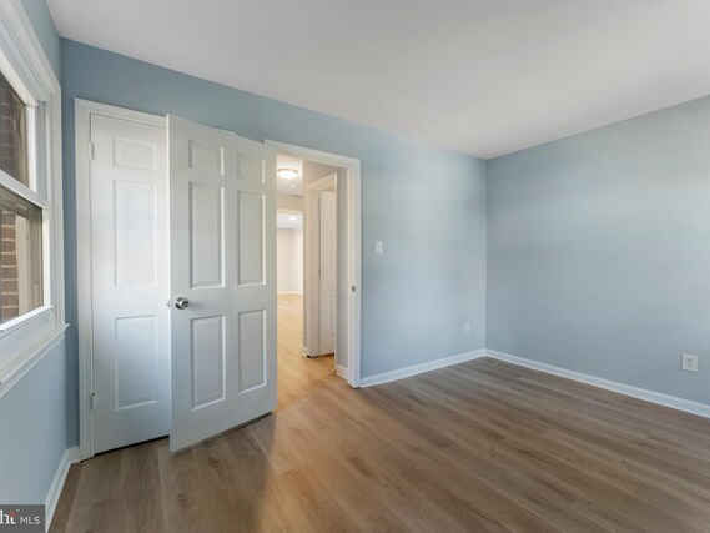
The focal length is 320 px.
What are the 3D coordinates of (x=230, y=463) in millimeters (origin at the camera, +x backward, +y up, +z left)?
(-1870, -1160, 731)

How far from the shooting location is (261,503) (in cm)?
157

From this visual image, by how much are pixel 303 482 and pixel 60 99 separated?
2.49 metres

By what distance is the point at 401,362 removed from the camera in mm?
3258

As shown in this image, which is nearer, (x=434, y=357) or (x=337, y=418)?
(x=337, y=418)

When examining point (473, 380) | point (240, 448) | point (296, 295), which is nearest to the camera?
point (240, 448)

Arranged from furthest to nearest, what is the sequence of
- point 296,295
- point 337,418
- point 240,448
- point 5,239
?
point 296,295, point 337,418, point 240,448, point 5,239

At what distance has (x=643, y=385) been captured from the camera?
2.73m

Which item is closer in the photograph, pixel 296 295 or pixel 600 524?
pixel 600 524

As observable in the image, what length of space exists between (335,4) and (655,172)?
290cm

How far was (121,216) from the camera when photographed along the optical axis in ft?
6.44

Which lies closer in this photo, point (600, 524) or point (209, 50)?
point (600, 524)

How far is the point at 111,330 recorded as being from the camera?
1.94 meters

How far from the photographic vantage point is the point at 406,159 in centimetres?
328

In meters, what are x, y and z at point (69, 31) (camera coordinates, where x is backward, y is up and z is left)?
(-1.77, 1.29, 1.57)

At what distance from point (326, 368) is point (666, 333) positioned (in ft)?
10.1

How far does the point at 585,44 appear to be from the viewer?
1805mm

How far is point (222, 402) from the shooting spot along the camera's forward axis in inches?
85.4

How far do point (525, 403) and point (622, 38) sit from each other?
2.59 m

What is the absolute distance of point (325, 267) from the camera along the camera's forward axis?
388 centimetres

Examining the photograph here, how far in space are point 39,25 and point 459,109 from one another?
2.60 metres

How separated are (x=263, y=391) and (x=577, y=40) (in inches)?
119

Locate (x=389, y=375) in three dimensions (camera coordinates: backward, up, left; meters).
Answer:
(-3.16, -1.09, -0.35)
